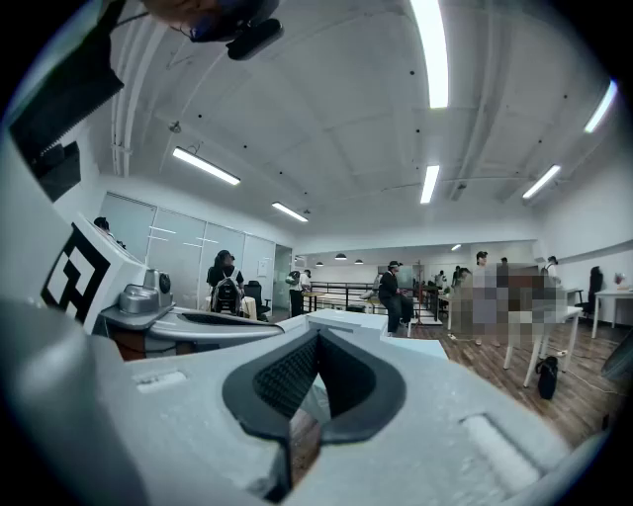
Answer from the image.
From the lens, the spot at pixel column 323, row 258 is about 5.78 m away.
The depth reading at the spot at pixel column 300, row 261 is 5.64 m.
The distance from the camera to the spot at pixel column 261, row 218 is 4.16 m.
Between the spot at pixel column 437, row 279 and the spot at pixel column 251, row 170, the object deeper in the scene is the spot at pixel column 437, row 279.
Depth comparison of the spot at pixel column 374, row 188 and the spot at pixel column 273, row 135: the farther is the spot at pixel column 374, row 188.
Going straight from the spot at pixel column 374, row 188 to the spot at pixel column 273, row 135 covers 2.76 m.
